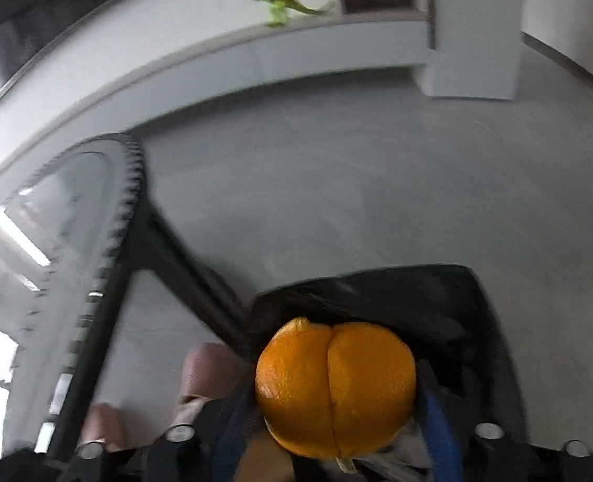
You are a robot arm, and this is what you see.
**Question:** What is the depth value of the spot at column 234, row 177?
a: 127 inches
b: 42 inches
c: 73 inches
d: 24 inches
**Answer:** b

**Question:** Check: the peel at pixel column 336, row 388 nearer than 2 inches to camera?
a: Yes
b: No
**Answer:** b

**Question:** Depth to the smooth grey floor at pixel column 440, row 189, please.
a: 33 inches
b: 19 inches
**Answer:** a

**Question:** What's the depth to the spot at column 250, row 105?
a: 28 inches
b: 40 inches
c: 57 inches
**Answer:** c

